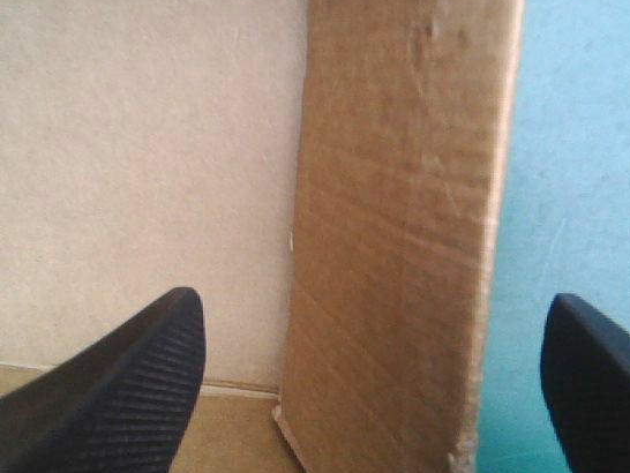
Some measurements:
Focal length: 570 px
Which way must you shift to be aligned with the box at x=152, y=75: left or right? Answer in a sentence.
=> With the gripper as reference, the box sits to the left.
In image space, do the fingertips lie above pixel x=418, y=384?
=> Yes.
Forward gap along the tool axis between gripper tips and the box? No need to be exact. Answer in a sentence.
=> In the pointing direction, the distance still to close between the jaws and the box is 10 cm.
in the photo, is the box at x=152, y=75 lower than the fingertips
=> No.
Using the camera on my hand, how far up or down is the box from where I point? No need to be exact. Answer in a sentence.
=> Measured in the wrist cam image, the box's vertical distance from the end effector's aim line is 4 cm up.
